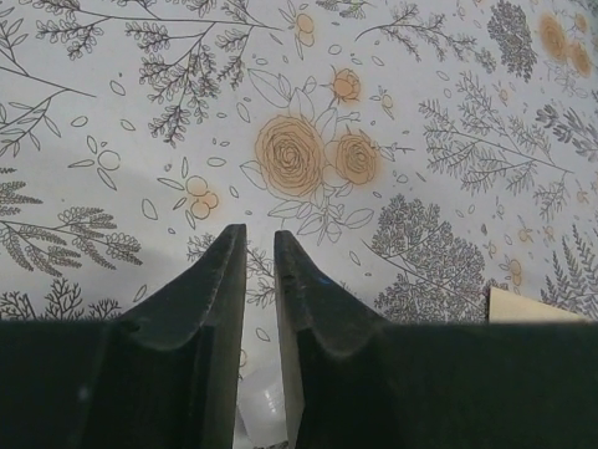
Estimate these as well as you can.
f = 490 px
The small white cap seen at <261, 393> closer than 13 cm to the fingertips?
yes
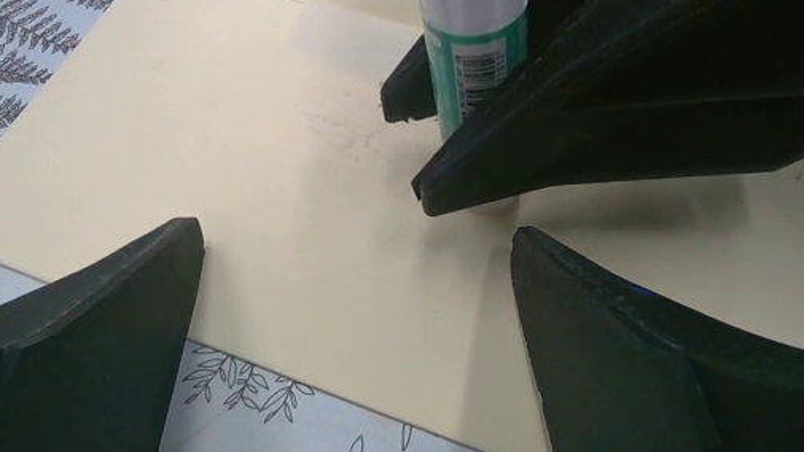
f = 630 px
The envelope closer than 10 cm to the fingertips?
yes
